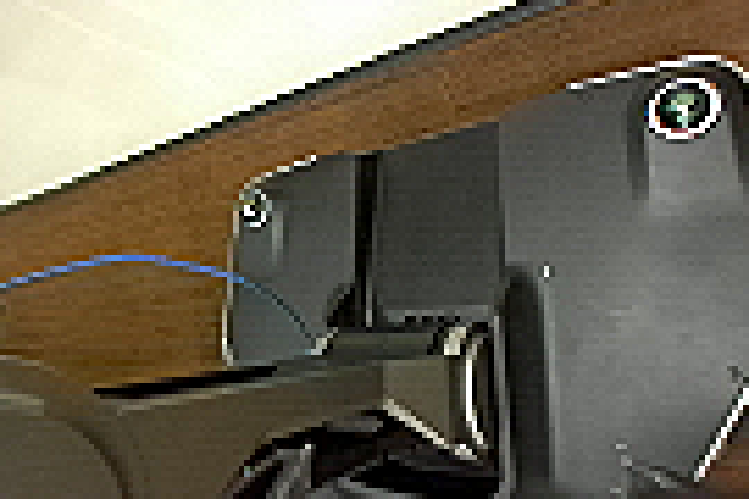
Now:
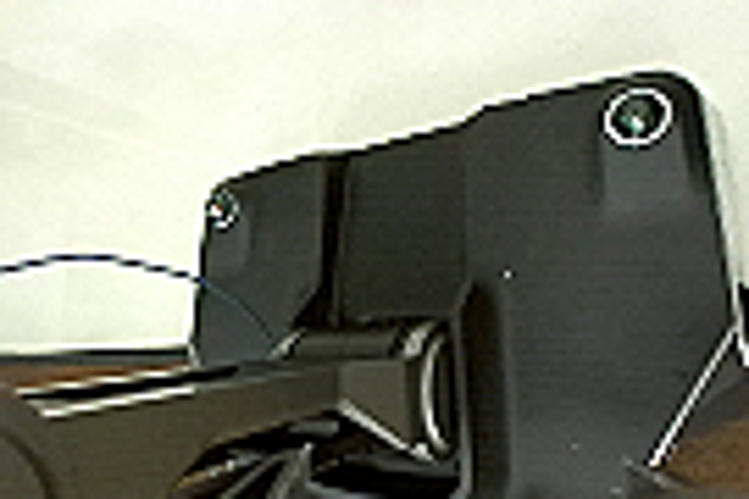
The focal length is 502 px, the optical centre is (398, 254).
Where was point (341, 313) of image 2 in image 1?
[375, 312]
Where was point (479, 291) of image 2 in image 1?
[519, 288]
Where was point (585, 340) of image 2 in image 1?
[630, 339]
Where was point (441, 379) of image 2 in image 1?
[481, 379]
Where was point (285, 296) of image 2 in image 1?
[320, 295]
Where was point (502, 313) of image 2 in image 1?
[542, 311]
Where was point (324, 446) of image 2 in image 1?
[361, 445]
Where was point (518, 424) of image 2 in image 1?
[561, 424]
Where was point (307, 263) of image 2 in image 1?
[342, 261]
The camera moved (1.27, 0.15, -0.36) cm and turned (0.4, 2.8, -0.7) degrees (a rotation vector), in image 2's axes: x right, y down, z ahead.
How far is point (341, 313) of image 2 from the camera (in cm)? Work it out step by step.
In image 1: (375, 312)
Lens distortion: small
With the camera's turn undone = (375, 312) rotated by (-0.4, -2.8, 0.7) degrees = (350, 315)
Shift in x = 350 - 341 = 9 px, too small to triangulate
Depth ~ 62.1 cm
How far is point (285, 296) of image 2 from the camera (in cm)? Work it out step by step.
In image 1: (320, 295)
Lens distortion: small
With the camera's turn undone = (320, 295) rotated by (-0.4, -2.8, 0.7) degrees = (294, 298)
Shift in x = 294 - 285 = 9 px, too small to triangulate
Depth ~ 63.1 cm
